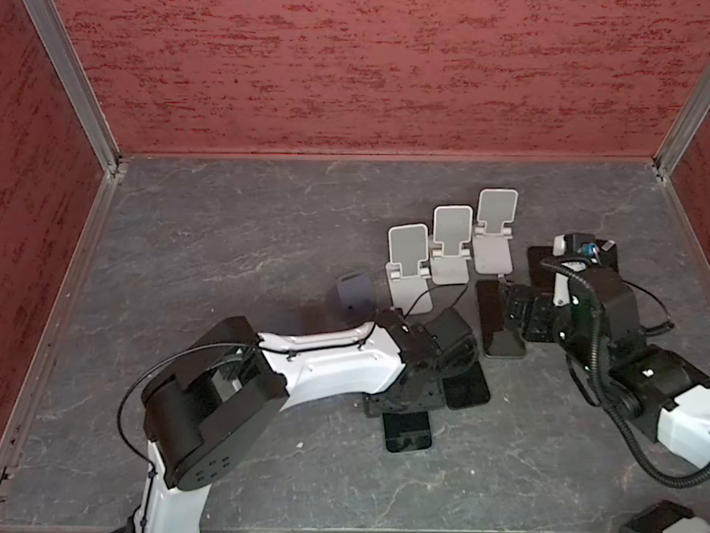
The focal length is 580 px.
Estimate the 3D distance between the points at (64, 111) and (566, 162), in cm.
100.6
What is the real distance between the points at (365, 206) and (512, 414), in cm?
47.3
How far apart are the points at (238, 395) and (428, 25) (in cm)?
74.5
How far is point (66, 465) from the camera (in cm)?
84.3
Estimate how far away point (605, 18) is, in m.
1.01
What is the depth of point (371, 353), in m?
0.60
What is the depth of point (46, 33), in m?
1.01
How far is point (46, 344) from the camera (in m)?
1.02
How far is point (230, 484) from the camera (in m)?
0.83
